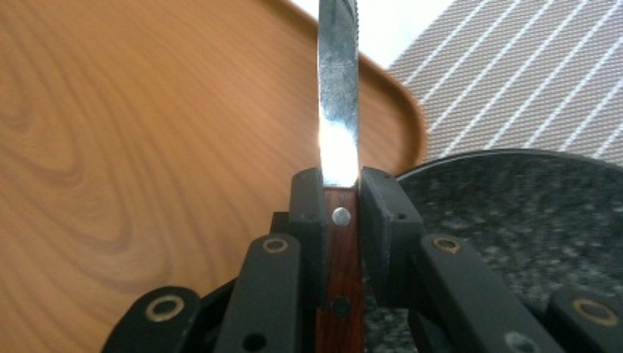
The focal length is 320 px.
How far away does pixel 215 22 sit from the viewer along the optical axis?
17.7cm

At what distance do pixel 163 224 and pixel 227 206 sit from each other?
0.032m

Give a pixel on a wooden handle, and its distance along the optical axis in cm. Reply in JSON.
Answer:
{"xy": [338, 243], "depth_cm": 8.9}

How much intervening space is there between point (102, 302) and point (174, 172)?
0.224 feet

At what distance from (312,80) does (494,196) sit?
10.0 cm

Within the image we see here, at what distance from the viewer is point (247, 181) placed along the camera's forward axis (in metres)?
0.155

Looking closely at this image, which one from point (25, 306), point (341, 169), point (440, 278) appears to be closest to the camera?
point (440, 278)

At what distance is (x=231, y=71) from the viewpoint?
16.9 centimetres

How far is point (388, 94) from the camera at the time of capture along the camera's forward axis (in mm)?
155

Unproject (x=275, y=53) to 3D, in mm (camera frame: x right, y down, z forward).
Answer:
(-18, -66, 169)

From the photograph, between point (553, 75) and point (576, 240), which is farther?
point (553, 75)

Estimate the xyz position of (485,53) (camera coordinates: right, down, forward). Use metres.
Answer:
(0.090, -0.064, 0.163)

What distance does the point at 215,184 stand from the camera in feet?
0.511

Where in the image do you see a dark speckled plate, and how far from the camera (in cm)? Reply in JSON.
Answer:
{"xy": [515, 214], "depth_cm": 12.5}

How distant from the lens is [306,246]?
0.075 metres

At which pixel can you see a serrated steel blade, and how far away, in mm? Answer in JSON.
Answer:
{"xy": [338, 88], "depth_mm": 98}

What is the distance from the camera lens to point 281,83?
0.542ft

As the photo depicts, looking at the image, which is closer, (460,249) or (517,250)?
(460,249)

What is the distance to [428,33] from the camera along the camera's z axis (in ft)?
0.553

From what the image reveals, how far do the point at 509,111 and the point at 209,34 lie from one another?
0.529ft
